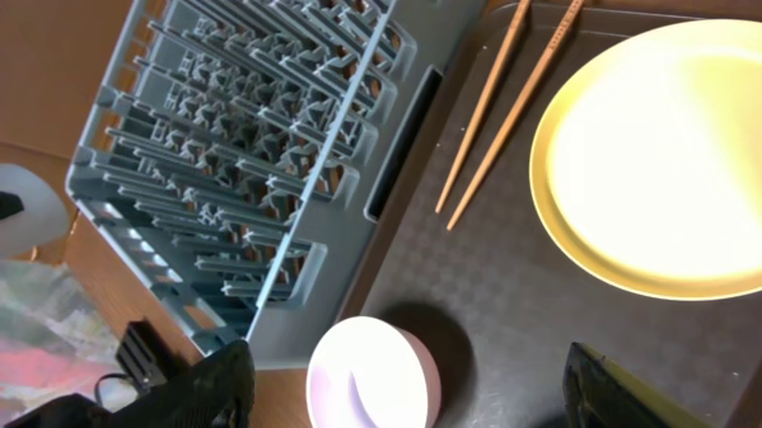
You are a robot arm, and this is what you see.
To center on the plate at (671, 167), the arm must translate right.
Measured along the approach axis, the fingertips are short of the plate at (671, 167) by 0.20 m.
